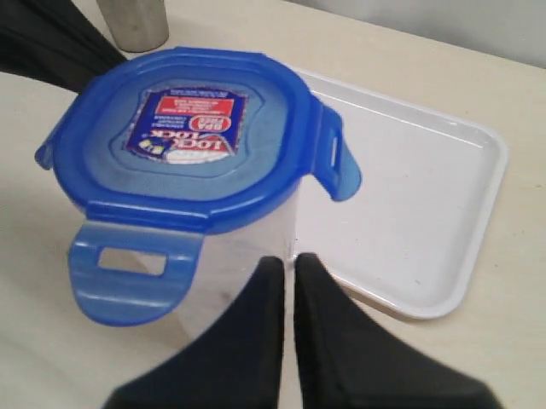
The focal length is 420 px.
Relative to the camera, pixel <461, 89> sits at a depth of 458 mm.
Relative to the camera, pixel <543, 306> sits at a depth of 299 mm.
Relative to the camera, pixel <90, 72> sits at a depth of 184 mm.
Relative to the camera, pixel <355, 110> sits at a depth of 432 mm.
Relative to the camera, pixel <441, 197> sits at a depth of 360 mm.
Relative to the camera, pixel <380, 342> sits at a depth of 70 mm.
